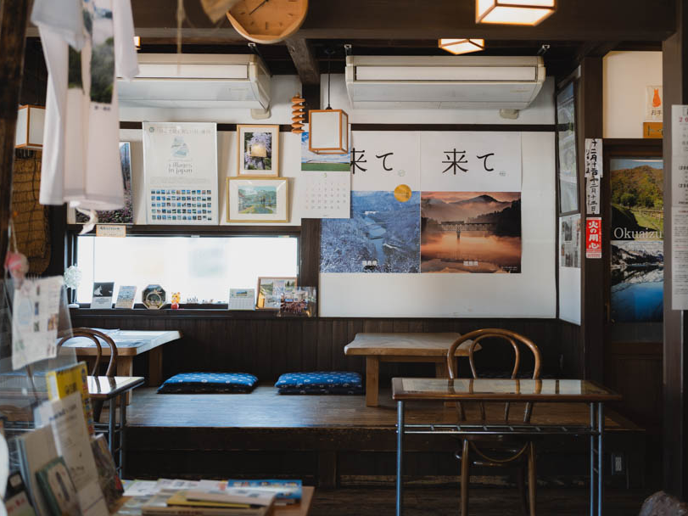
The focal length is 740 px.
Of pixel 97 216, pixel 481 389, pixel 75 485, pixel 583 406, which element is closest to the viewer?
pixel 75 485

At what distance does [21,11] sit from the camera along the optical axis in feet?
5.18

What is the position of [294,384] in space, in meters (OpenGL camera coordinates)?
(-0.36, -0.93, -5.52)

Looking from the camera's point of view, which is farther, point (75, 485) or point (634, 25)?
point (634, 25)

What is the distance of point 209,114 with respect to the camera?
6169 millimetres

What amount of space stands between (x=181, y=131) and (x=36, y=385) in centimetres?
473

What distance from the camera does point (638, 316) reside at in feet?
17.7

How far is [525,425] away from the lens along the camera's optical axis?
372cm

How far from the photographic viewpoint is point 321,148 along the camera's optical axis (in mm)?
5220

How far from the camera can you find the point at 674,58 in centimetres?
352

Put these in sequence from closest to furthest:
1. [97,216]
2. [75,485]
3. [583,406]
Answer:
[75,485] < [583,406] < [97,216]

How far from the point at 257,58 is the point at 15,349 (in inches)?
169

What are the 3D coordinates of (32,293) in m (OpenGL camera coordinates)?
(-0.65, -0.07, -1.58)

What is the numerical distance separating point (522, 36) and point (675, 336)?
1.63 m

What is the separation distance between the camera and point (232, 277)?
20.6ft

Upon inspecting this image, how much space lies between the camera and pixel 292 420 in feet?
15.1

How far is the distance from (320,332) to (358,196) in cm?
114

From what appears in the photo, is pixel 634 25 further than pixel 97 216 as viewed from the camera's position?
No

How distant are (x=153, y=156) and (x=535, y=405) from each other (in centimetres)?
358

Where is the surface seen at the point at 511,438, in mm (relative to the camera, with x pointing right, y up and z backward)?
(836, -894, -3679)

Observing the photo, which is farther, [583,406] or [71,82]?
[583,406]

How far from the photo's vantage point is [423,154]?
19.7ft

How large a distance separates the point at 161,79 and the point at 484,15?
130 inches
